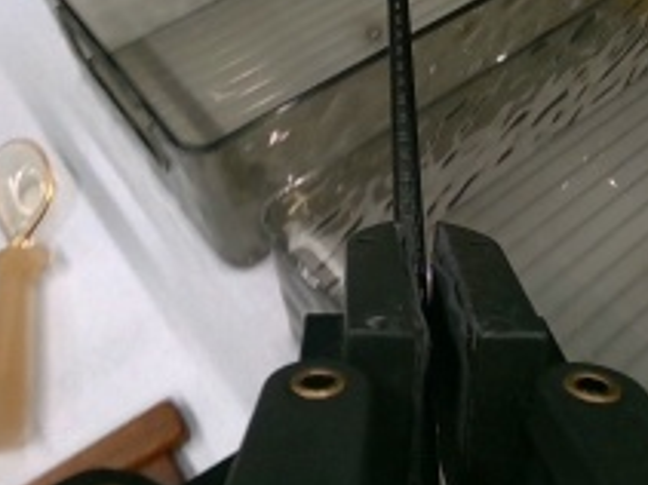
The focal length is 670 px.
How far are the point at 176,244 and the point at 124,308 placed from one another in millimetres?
33

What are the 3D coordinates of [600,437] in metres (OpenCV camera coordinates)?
(0.025, 0.018, 0.061)

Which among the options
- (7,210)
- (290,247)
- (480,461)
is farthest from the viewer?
(7,210)

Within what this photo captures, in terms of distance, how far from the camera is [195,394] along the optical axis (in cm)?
24.3

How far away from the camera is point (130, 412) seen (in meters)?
0.24

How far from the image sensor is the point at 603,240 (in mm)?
264

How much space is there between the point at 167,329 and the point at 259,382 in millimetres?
43

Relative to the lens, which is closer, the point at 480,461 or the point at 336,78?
the point at 480,461

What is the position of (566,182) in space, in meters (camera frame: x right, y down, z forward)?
(0.103, -0.026, 0.280)

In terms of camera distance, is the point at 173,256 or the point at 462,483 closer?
the point at 462,483

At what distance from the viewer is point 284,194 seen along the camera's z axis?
0.626ft

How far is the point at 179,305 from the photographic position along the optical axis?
0.863 feet

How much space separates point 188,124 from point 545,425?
0.885 feet

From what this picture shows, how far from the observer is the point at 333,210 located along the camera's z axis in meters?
0.22

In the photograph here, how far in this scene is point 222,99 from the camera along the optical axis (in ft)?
1.04

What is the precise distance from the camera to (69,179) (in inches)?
11.83

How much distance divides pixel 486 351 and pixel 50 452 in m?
0.21
